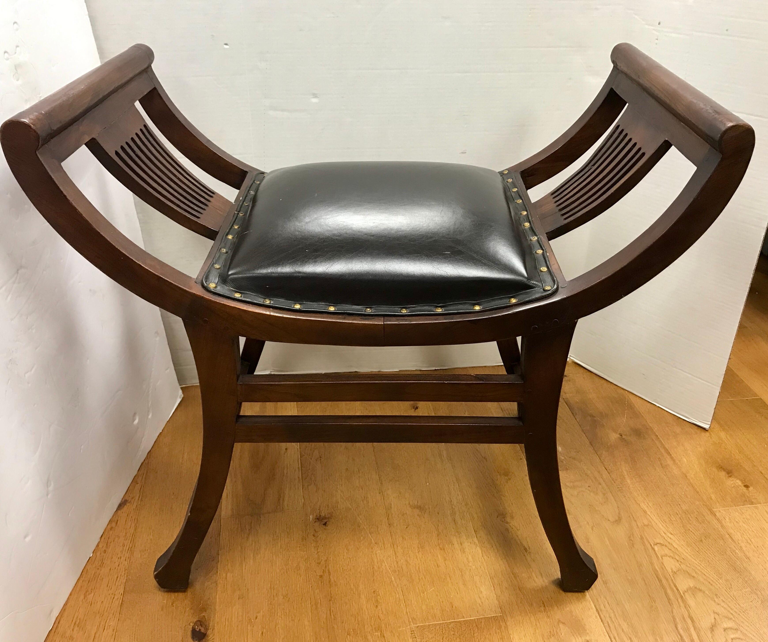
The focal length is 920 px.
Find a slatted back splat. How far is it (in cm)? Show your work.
Pixel: (157, 174)
Edge pixels: (104, 130), (219, 226)
Size in pixels = √((219 − 104)² + (226 − 130)²) = 150 px
Real size ≈ 20.6 cm
Depth = focal length × real size / size in pixels = 920 × 20.6 / 150 = 126.3 cm
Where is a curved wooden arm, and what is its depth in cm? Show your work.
Pixel: (667, 229)
Edge pixels: (575, 316), (753, 143)
Size in pixels = √((753 − 575)² + (316 − 143)²) = 248 px
Real size ≈ 28.5 cm
Depth = focal length × real size / size in pixels = 920 × 28.5 / 248 = 105.7 cm
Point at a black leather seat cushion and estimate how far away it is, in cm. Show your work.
Pixel: (380, 242)
Edge pixels: (220, 242), (540, 242)
Size in pixels = 540 − 220 = 320 px
Real size ≈ 39.7 cm
Depth = focal length × real size / size in pixels = 920 × 39.7 / 320 = 114.1 cm
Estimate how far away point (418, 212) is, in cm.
116.3
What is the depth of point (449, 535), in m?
1.436
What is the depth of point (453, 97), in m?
1.500
